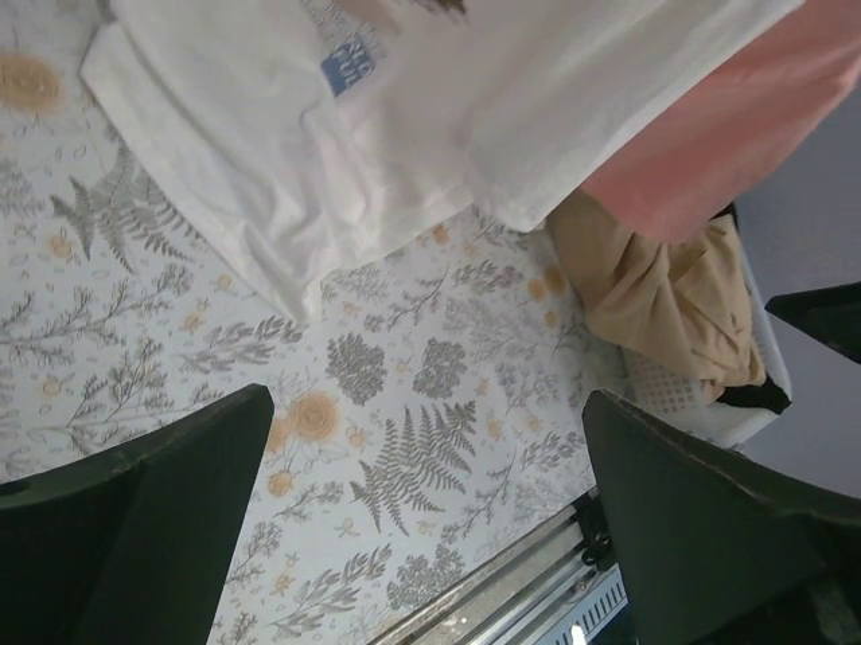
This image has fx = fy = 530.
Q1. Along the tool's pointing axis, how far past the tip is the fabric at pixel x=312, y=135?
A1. 13.5 in

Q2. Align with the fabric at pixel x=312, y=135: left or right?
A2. left

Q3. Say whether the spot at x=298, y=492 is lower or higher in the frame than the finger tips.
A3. lower

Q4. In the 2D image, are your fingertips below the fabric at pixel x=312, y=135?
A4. yes

